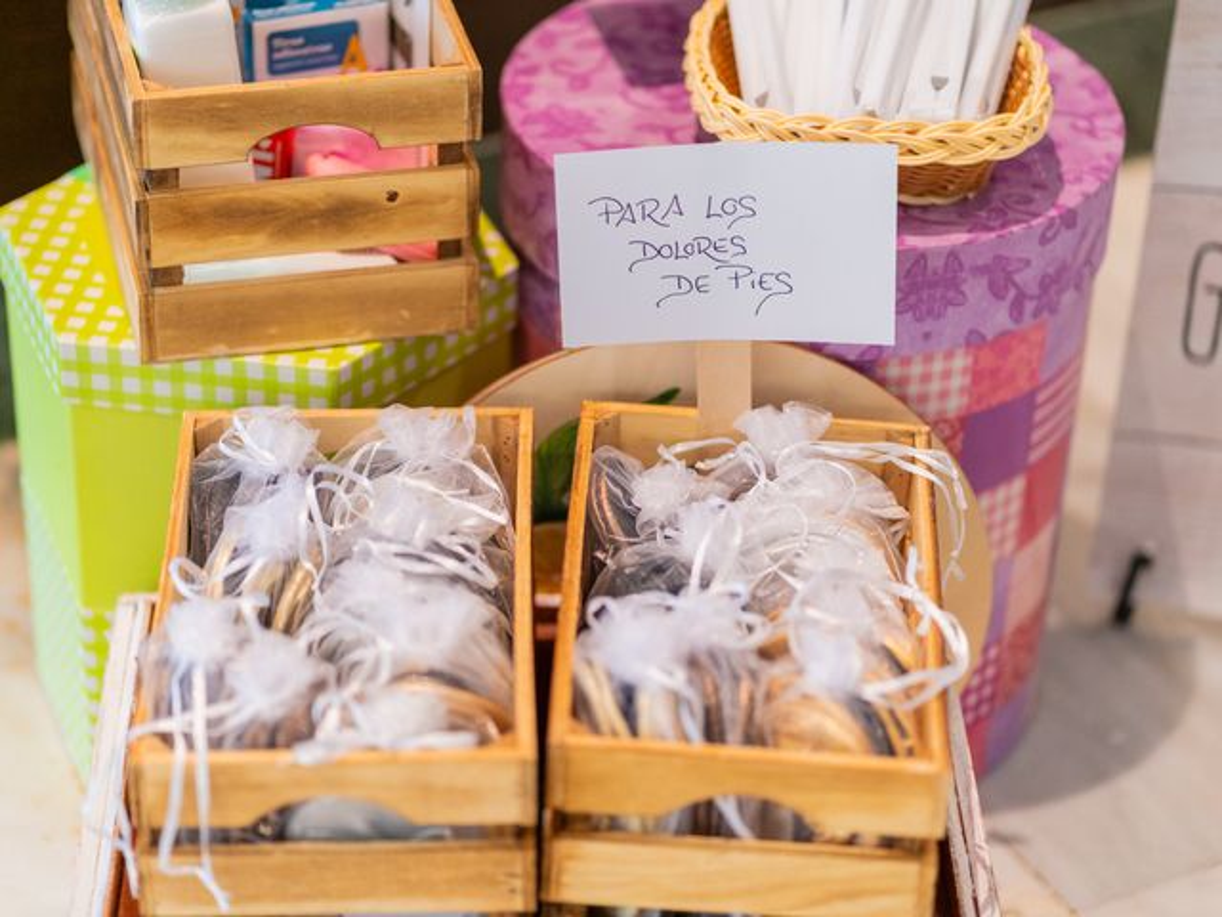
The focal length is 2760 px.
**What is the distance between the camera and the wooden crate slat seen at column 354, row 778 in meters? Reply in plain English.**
1.31 meters.

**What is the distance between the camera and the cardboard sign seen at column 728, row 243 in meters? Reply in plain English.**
1.49 meters.

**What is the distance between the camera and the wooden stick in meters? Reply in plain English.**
1.55 meters.

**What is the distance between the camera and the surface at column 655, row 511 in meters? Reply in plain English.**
1.49 meters.

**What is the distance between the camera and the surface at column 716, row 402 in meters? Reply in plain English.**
1.55 meters.

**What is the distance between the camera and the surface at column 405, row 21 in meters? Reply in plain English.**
1.71 meters.

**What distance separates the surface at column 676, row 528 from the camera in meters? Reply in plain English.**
Roughly 1.48 meters.

